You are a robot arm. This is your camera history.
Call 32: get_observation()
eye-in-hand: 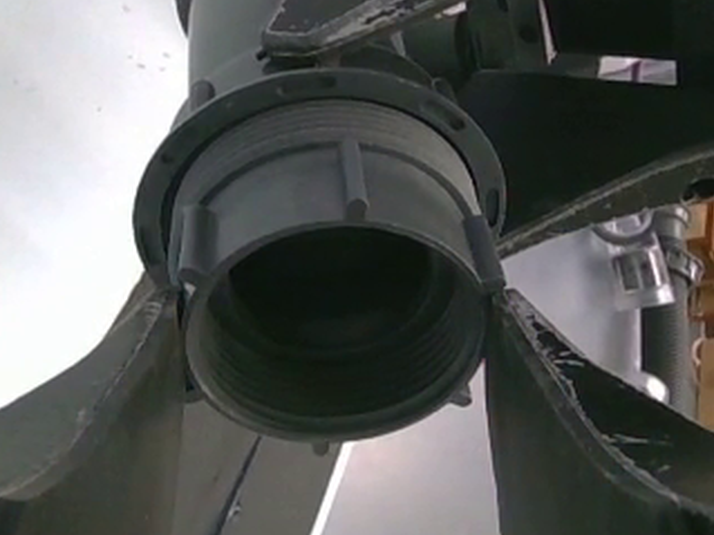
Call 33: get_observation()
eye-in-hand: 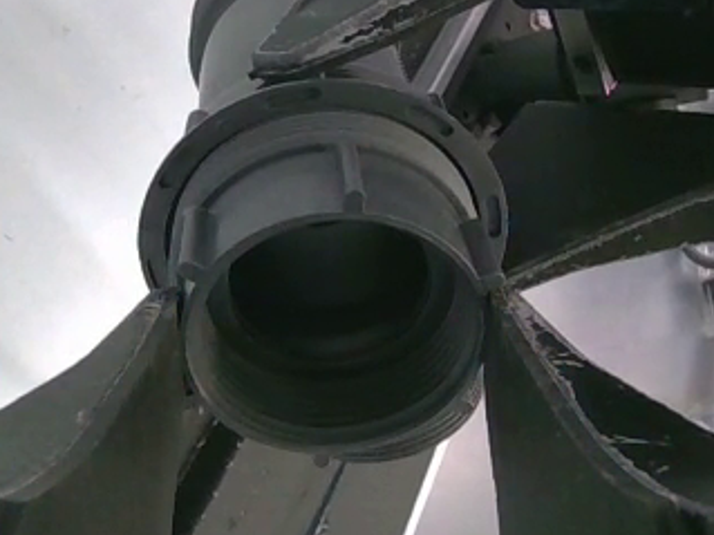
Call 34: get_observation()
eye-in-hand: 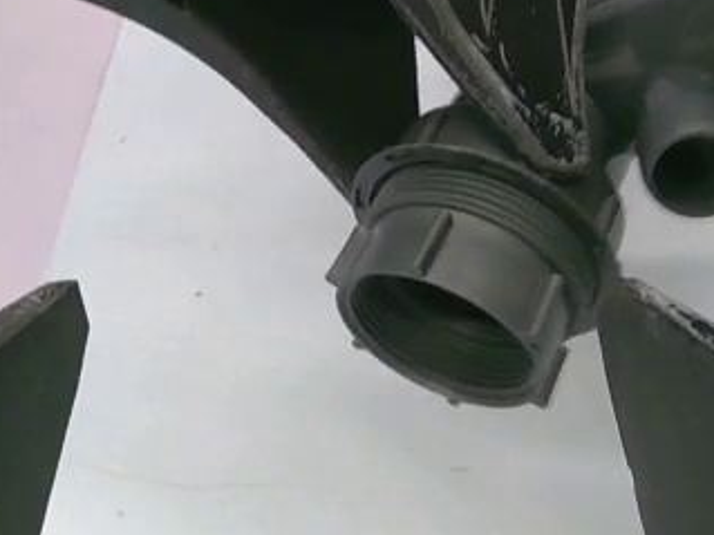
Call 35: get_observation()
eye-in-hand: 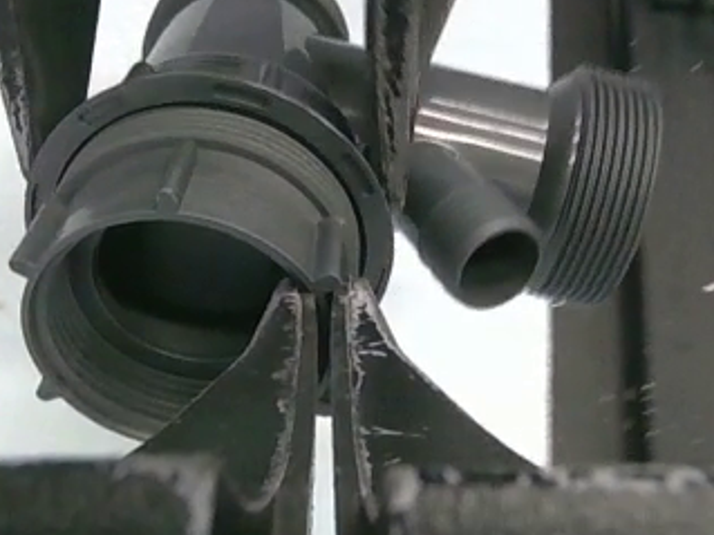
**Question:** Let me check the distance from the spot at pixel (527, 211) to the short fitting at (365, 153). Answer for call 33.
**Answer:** About 2.8 inches.

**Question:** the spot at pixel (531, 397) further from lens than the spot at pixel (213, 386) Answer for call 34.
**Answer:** No

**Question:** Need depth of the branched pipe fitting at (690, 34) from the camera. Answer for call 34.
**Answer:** I'd estimate 7.0 inches.

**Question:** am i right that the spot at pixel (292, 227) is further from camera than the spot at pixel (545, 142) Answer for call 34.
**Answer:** Yes

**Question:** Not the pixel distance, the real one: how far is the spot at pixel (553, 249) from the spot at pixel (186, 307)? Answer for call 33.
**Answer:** It's about 3.5 inches.

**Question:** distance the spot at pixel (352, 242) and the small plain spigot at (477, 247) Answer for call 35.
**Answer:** It's about 1.5 inches.

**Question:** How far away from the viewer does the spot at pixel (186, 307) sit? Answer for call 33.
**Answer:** I'd say 5.3 inches.

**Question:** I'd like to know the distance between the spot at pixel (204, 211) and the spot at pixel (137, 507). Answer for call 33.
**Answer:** Straight line: 2.2 inches.

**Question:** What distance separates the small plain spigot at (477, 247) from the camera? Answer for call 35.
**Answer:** Depth: 7.4 inches.

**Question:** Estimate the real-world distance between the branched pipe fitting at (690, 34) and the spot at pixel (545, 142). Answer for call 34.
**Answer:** 1.5 inches

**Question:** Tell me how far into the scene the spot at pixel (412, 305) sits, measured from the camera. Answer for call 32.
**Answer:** Its depth is about 6.5 inches.

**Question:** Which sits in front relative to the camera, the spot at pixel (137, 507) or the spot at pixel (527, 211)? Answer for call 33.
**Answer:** the spot at pixel (137, 507)

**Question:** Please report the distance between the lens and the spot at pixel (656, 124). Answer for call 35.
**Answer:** The spot at pixel (656, 124) sits about 7.8 inches away.

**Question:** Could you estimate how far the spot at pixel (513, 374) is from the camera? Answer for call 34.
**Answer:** 8.0 inches, roughly.

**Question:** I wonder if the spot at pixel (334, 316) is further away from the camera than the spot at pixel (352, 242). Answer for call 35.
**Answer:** No

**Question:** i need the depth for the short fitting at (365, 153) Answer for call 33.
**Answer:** Approximately 5.6 inches.

